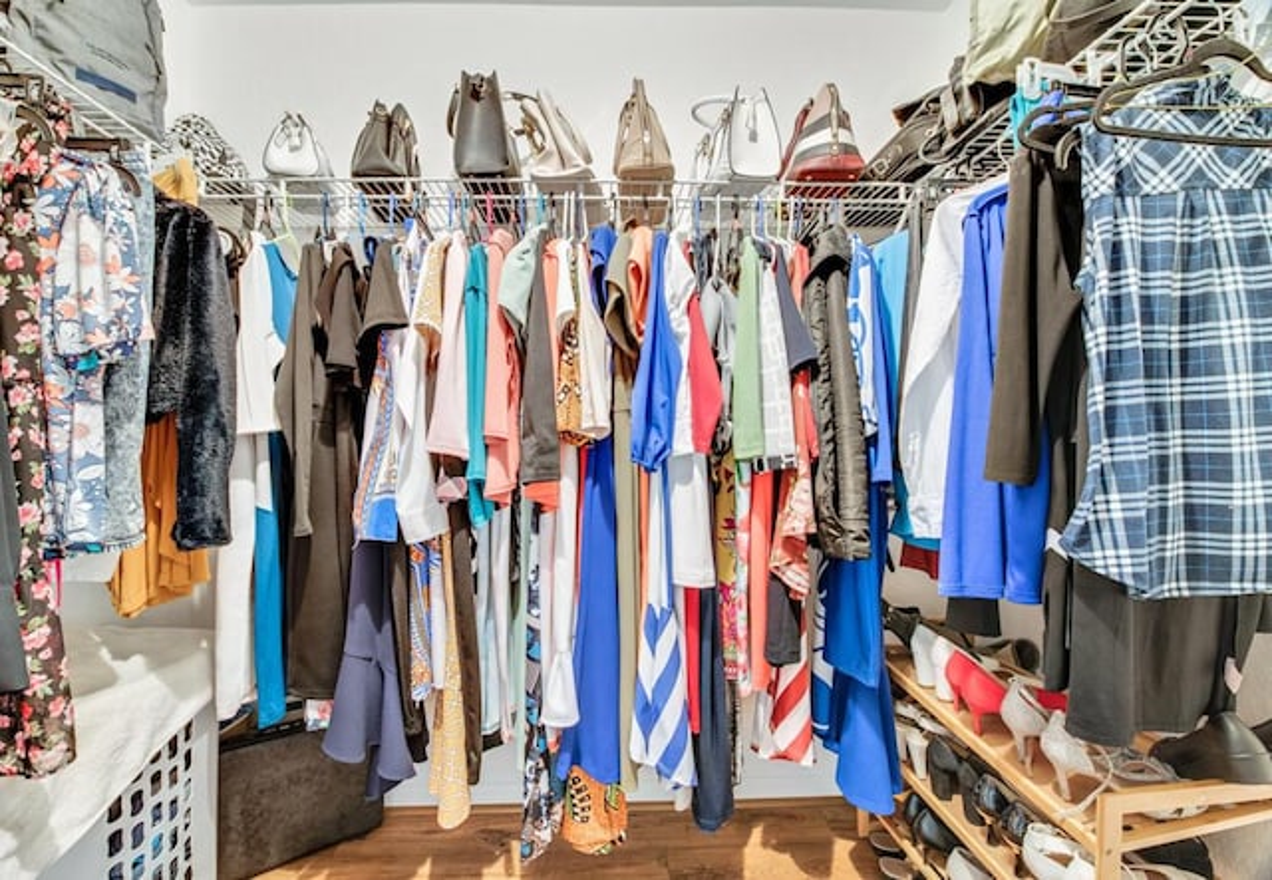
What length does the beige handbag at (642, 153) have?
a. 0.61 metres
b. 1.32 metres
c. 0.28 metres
c
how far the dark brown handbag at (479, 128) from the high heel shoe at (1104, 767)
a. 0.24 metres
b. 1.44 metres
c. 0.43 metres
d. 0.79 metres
b
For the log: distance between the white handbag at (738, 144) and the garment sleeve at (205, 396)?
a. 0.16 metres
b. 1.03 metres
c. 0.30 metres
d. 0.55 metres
b
